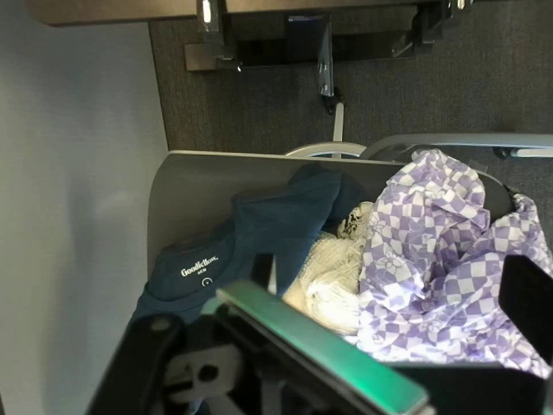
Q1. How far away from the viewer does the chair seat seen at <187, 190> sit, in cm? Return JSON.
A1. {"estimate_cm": 49.2}

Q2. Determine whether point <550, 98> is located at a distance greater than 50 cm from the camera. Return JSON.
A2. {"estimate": true}

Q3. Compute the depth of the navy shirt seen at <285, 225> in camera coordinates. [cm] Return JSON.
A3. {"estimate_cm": 42.0}

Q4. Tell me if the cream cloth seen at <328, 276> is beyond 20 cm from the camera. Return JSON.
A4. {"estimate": true}

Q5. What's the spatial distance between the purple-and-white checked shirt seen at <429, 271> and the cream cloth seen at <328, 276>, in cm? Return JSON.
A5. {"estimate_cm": 11.2}

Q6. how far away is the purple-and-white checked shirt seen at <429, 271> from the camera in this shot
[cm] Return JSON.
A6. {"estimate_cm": 44.4}

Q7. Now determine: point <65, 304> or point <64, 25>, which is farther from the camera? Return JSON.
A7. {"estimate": "point <65, 304>"}

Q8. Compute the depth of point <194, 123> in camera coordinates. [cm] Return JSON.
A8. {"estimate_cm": 125.4}

